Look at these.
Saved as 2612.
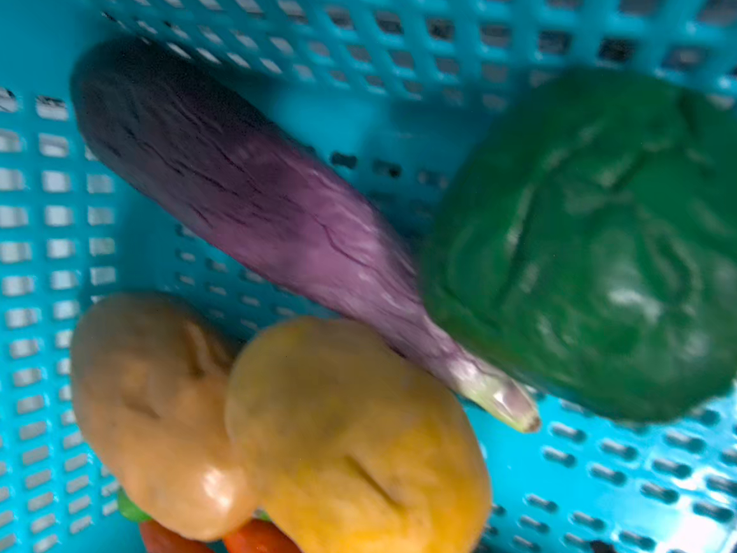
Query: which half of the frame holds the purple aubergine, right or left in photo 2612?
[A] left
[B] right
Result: [A] left
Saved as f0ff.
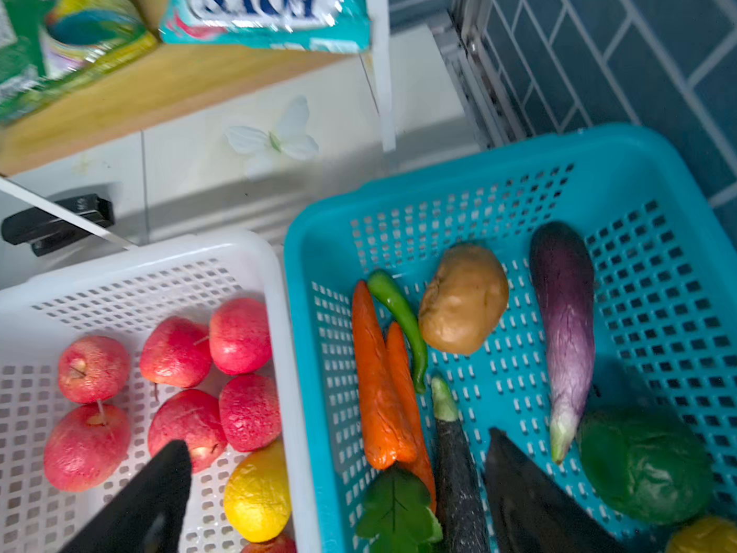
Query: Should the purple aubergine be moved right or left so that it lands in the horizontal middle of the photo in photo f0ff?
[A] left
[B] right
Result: [A] left
